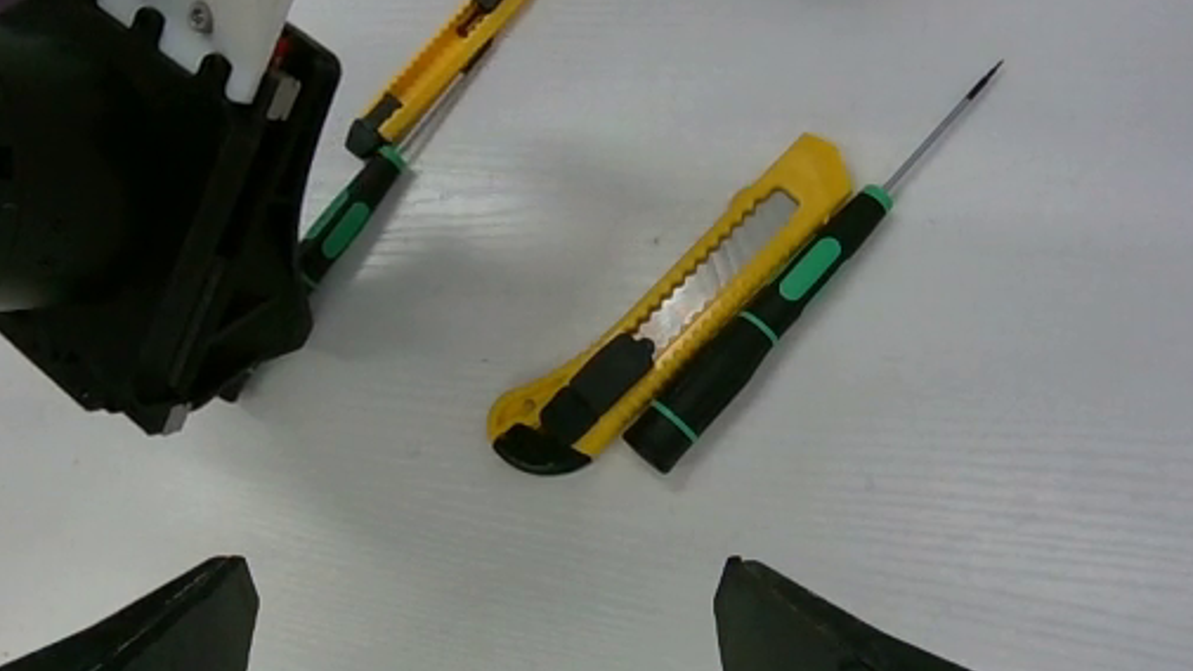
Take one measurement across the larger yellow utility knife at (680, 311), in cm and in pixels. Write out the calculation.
True span ≈ 12.4 cm
Endpoints: (509, 461), (845, 168)
Span in pixels = √((845 − 509)² + (461 − 168)²) = 446 px
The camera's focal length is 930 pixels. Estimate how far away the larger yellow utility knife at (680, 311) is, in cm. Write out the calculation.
Depth = focal length × true span ÷ span in pixels = 930 × 12.4 ÷ 446 = 25.9 cm
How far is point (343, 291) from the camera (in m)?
0.305
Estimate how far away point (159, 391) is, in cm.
21.6
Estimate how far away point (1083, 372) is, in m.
0.236
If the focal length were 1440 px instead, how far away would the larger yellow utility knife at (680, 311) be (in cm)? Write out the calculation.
Depth = focal length × true span ÷ span in pixels = 1440 × 12.4 ÷ 446 = 40.0 cm
